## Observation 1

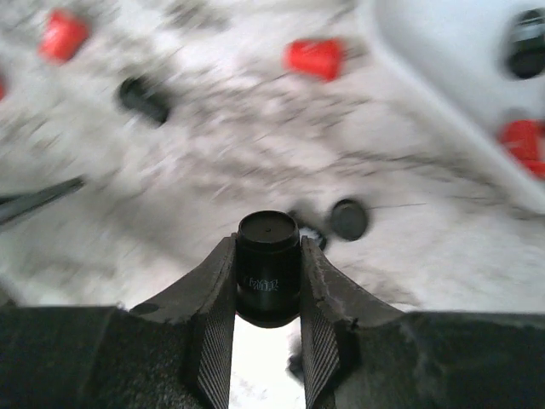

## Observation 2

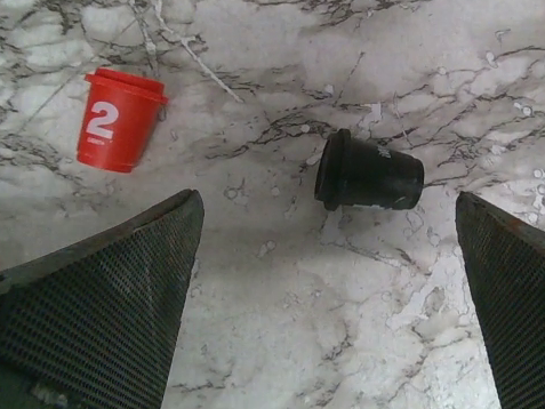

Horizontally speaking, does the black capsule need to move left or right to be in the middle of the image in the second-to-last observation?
Right.
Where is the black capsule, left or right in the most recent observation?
Right.
